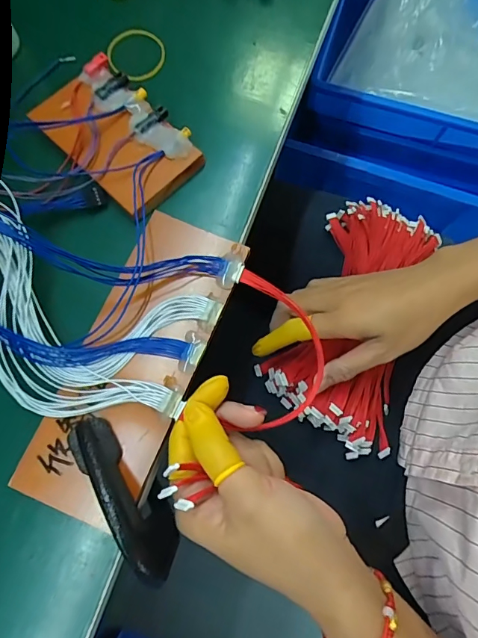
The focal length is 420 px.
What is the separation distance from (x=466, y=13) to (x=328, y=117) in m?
0.255

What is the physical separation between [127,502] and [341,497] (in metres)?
0.202

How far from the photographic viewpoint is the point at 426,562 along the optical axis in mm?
321

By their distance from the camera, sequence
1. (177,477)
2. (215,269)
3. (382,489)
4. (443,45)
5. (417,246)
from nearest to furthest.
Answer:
(177,477) → (215,269) → (382,489) → (417,246) → (443,45)

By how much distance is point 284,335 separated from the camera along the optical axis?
374 mm

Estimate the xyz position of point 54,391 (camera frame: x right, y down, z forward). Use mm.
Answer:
(-116, 45, 265)

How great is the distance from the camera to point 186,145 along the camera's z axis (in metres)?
0.308

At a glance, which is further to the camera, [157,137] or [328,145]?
[328,145]

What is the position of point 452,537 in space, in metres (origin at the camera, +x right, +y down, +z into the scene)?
(0.126, 0.129, 0.250)

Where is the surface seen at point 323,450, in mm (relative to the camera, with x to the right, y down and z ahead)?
(75, 118, 378)

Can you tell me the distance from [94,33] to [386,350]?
17.76 inches

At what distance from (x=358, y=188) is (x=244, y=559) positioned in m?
0.616

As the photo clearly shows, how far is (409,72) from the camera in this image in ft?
2.193

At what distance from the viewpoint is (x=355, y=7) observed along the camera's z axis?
2.609 feet

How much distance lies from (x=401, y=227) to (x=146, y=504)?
0.353m

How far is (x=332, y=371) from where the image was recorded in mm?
359

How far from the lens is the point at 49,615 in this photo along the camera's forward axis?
0.241m

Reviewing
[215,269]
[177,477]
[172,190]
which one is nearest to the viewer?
[177,477]

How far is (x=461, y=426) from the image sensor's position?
299 mm

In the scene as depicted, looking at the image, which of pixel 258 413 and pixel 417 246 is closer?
pixel 258 413

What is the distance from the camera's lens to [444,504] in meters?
0.278

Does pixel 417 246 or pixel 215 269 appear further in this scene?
pixel 417 246

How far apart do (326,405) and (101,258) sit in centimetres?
22.3
